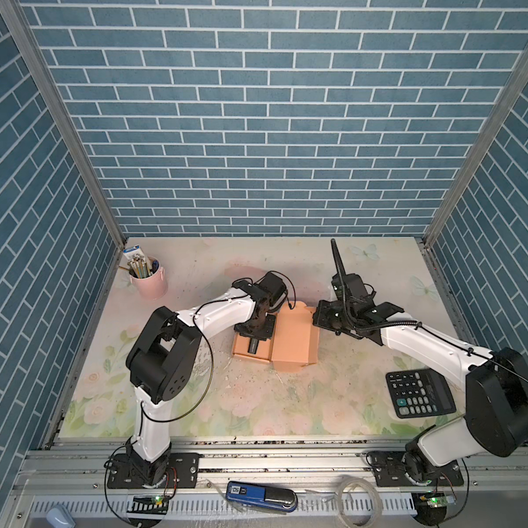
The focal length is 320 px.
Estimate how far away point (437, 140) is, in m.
0.971
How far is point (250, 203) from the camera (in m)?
1.144
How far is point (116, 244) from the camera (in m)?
1.253
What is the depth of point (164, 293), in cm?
107.8
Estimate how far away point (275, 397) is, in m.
0.866
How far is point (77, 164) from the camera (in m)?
0.990
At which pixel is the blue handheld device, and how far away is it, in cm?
(240, 493), 69.2 cm
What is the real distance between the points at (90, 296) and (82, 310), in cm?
5.7
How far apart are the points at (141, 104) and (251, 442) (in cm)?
94.2
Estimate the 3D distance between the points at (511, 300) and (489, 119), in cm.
50.5
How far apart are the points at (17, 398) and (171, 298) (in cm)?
46.3
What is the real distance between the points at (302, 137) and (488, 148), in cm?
55.0
